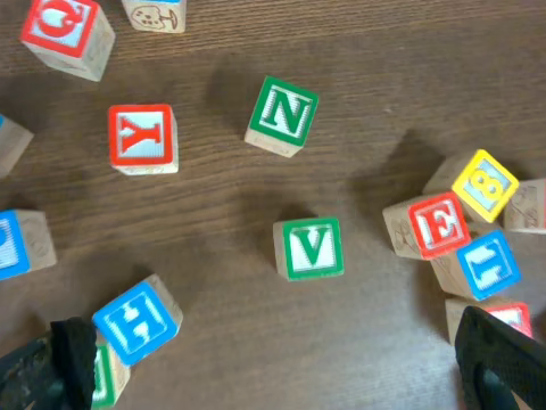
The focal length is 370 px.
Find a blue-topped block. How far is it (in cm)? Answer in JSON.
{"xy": [139, 320], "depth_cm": 17.6}
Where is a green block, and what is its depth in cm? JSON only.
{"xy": [307, 239], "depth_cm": 18.9}
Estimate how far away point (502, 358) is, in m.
0.076
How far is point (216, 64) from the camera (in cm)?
21.9
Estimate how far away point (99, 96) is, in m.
0.209
